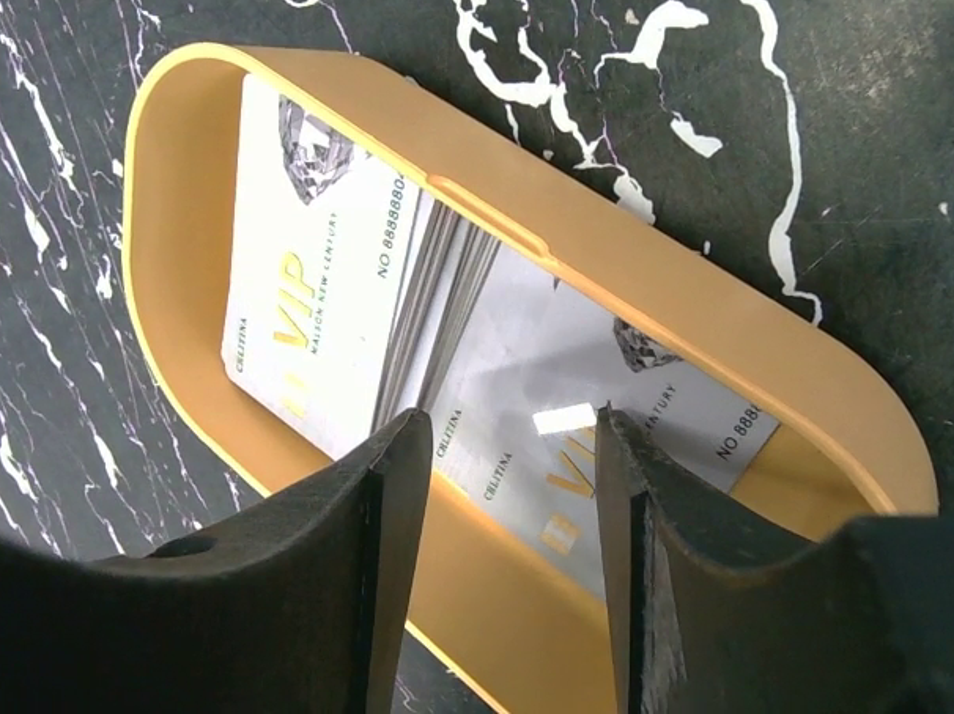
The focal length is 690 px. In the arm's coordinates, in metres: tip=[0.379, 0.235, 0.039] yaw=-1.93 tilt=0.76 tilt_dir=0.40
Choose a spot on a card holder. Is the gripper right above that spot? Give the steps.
Card holder: at (507, 620)
Going straight down, the gripper lands at: (545, 399)
Error right in the picture ≈ -0.001 m
Error up in the picture ≈ -0.053 m
Picture right, in the arm's axes = (cos(yaw), sin(yaw)) = (cos(-1.93), sin(-1.93)) = (-0.352, -0.936)
Picture up, in the arm's axes = (-sin(yaw), cos(yaw)) = (0.936, -0.352)
Move = error right × picture right + error up × picture up = -0.001 × (-0.352, -0.936) + (-0.053) × (0.936, -0.352) = (-0.049, 0.020) m
New position = tip + move = (0.379, 0.235) + (-0.049, 0.020) = (0.330, 0.255) m
Length of the move = √((-0.049)² + 0.020²) = 0.053 m
Lined up (within 0.02 m)? 0.053 ≥ 0.02, so no
